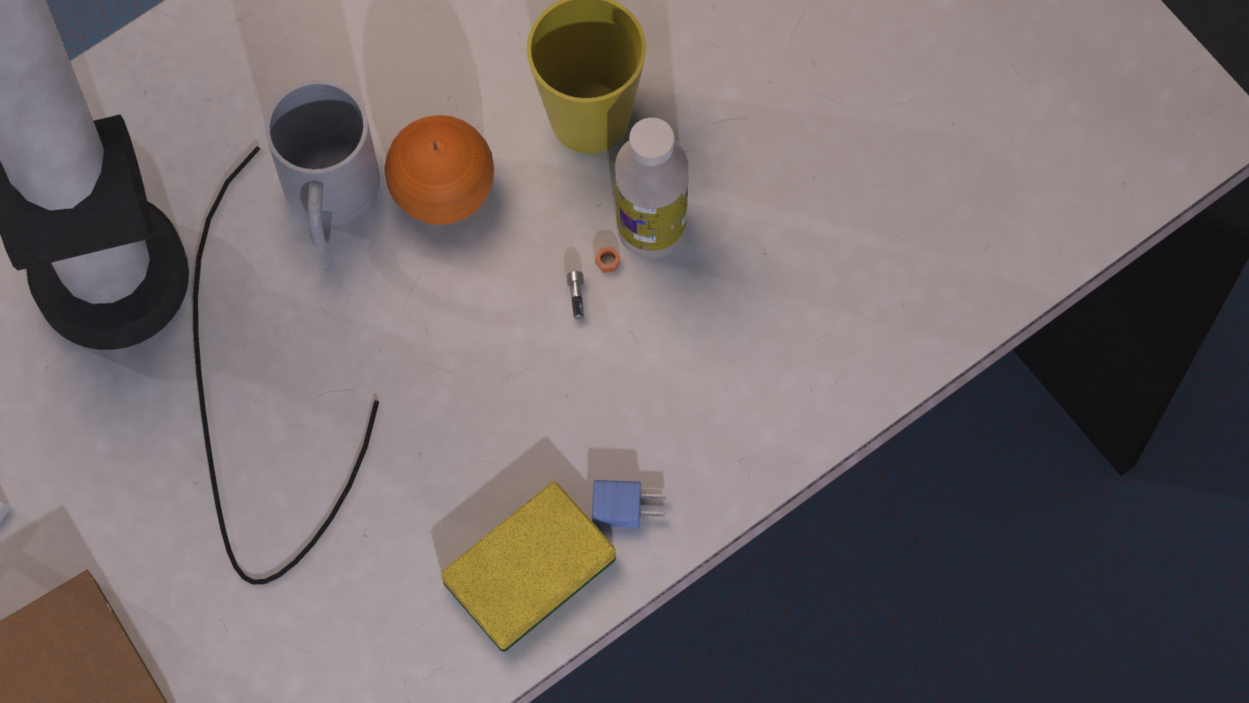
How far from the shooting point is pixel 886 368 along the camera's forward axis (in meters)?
1.927

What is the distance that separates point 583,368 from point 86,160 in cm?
39.1

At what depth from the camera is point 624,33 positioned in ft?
6.310

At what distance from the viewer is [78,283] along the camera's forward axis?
1878mm

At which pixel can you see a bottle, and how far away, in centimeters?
(651,190), 185.1 centimeters

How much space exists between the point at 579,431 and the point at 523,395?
0.048 meters

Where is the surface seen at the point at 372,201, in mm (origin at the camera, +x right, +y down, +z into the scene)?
(-184, -110, 1972)

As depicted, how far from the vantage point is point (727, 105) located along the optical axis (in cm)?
199.9

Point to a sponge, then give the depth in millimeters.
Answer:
[528,566], 1854 millimeters

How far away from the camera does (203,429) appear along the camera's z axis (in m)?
1.912

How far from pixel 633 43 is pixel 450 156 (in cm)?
15.2

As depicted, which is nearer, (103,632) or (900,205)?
(103,632)

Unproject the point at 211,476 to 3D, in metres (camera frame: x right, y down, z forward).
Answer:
(-0.290, 0.088, 1.899)

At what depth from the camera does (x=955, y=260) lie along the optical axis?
6.413 feet

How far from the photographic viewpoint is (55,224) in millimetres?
1773

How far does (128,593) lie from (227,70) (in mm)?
404

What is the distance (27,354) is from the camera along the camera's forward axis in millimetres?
1936
